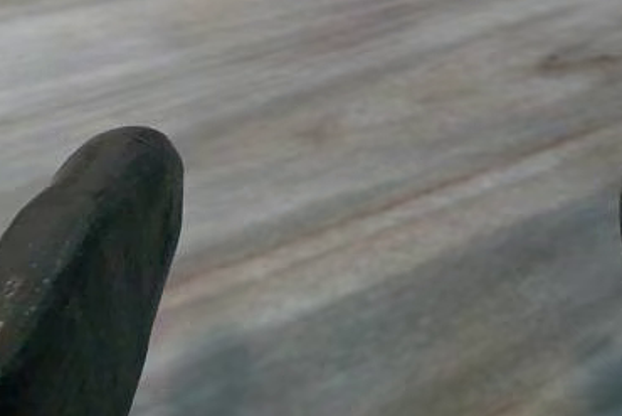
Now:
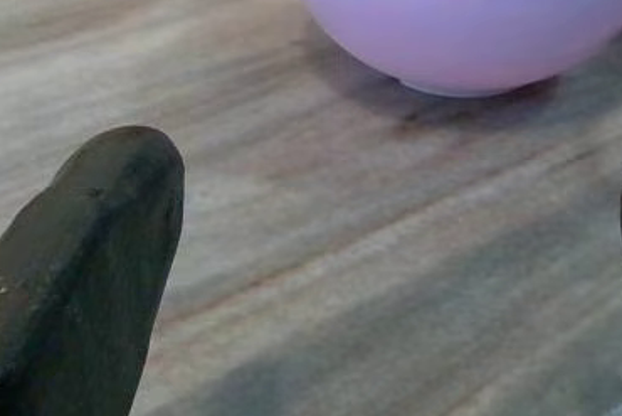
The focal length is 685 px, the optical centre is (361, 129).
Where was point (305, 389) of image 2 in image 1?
[499, 286]
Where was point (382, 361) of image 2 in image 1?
[572, 266]
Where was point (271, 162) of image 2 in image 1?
[422, 88]
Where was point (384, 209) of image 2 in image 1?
[545, 135]
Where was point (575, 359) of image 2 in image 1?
out of view
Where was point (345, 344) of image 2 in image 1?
[531, 249]
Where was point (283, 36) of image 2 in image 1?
out of view
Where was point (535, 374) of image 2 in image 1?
out of view
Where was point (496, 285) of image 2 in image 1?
out of view
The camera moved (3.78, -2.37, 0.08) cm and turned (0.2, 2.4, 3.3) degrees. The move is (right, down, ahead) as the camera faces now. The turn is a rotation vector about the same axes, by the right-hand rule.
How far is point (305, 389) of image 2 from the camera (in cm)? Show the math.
In image 1: (499, 286)
Lens distortion: small
With the camera's turn undone = (499, 286) rotated by (-0.2, -2.4, -3.3) degrees = (478, 280)
Disparity in x = 478 − 305 = 173 px
Pixels from centre = 478 − 361 = 117 px
Depth = (focal length × move right − pixels from centre × move ahead) ÷ disparity = (685 × 3.78 − 117 × 0.08) ÷ 173 = (2589.3 − 9.36) ÷ 173 = 2579.94 ÷ 173 = 14.9 cm
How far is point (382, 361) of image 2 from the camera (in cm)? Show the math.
In image 1: (572, 266)
Lens distortion: small
With the camera's turn undone = (572, 266) rotated by (-0.2, -2.4, -3.3) degrees = (549, 255)
Disparity in x = 549 − 382 = 167 px
Pixels from centre = 549 − 361 = 188 px
Depth = (focal length × move right − pixels from centre × move ahead) ÷ disparity = (685 × 3.78 − 188 × 0.08) ÷ 167 = (2589.3 − 15.04) ÷ 167 = 2574.26 ÷ 167 = 15.4 cm
